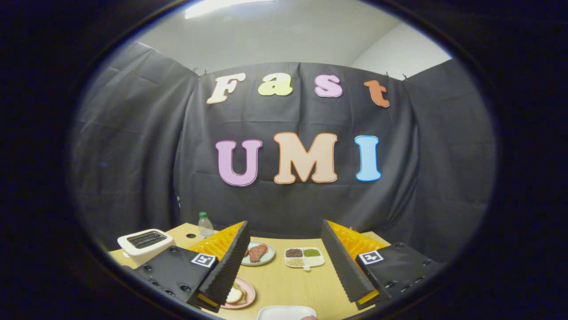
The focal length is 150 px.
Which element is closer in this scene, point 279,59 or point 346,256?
point 346,256

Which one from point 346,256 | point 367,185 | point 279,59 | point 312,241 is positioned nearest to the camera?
point 346,256

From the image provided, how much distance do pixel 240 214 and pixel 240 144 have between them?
0.461m

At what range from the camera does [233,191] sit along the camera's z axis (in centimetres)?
76.6

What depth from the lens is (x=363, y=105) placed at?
776 mm

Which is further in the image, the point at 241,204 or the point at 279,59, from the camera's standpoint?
the point at 279,59

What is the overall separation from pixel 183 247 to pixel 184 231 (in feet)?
0.604

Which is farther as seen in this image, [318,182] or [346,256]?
[318,182]

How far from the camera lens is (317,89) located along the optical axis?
79.1 centimetres

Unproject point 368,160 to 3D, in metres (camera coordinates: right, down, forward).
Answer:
(0.467, -0.033, 0.744)

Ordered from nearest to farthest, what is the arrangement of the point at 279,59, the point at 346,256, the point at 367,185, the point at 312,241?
the point at 346,256, the point at 312,241, the point at 367,185, the point at 279,59

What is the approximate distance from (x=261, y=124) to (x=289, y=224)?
651 millimetres

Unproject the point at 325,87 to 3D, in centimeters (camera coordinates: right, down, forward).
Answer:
(24.8, -58.2, 79.2)

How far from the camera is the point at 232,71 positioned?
856mm

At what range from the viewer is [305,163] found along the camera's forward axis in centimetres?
74.5

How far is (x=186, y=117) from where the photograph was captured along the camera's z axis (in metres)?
0.795

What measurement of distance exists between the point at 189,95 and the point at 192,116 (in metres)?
0.250

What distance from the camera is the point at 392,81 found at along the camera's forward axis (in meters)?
0.802

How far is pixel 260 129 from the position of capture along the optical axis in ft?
2.547

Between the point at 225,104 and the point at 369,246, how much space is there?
1.013 metres

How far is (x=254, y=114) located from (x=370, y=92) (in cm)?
83.0

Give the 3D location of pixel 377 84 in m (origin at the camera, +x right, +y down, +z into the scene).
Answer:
(0.701, -0.724, 0.797)

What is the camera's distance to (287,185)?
0.748 meters
